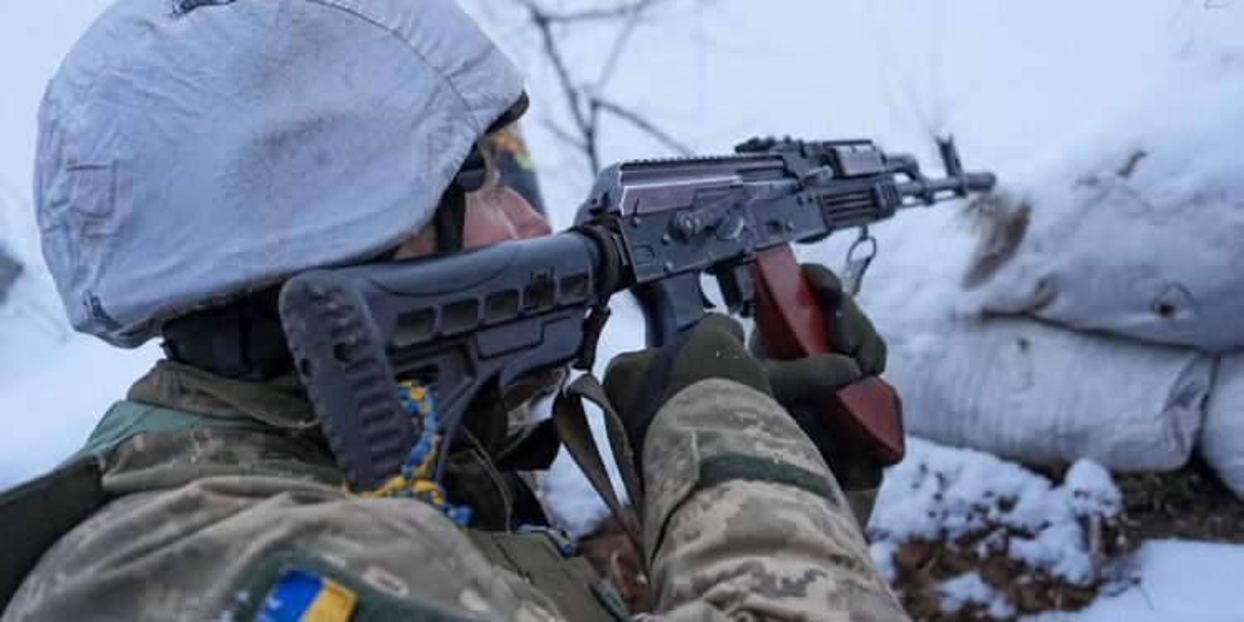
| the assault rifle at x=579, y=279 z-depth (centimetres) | 116.7 |
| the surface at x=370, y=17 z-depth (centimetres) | 106.2 |
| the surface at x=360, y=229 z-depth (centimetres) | 102.9 |
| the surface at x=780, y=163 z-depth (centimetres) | 160.7 |
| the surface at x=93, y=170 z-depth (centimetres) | 101.0 |
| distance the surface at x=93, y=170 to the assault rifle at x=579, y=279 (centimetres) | 40.0 |
